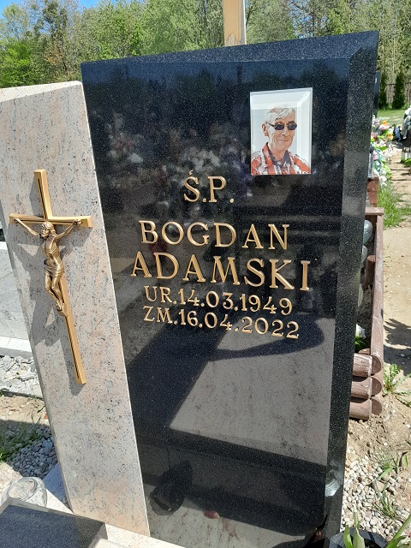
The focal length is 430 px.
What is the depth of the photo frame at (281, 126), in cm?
62.2
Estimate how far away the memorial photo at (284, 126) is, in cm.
62.2
